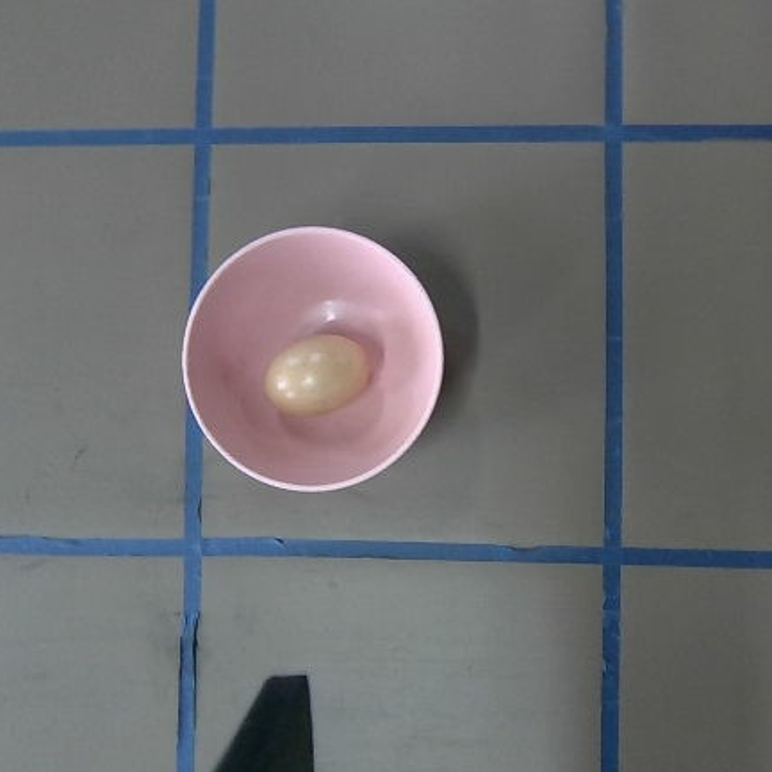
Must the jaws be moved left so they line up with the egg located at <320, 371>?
yep
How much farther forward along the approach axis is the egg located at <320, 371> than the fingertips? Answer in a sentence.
Looking down the gripper's axis, the fingertips are behind the egg located at <320, 371> by 0.299 meters.
